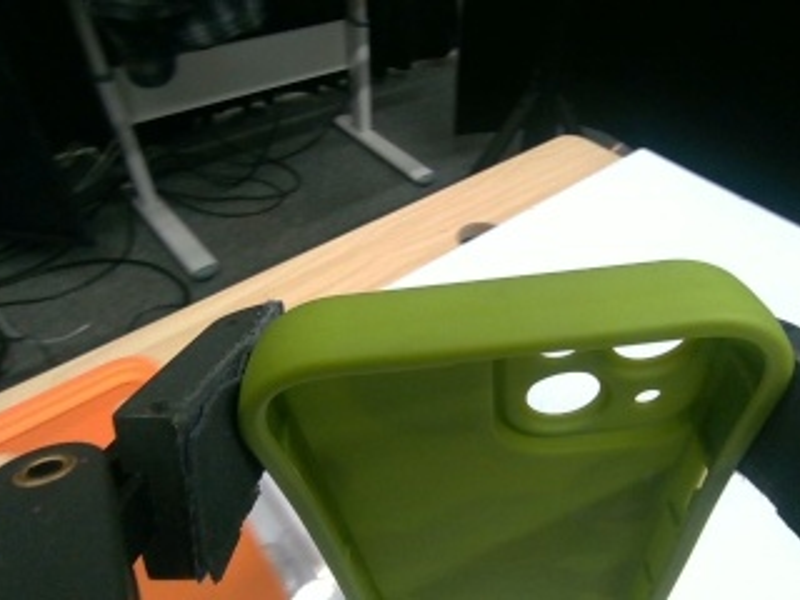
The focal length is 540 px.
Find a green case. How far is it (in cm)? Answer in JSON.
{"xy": [473, 493], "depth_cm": 9.6}
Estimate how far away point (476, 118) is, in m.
1.69
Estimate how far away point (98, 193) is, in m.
1.61
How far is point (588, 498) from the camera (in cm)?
9.9
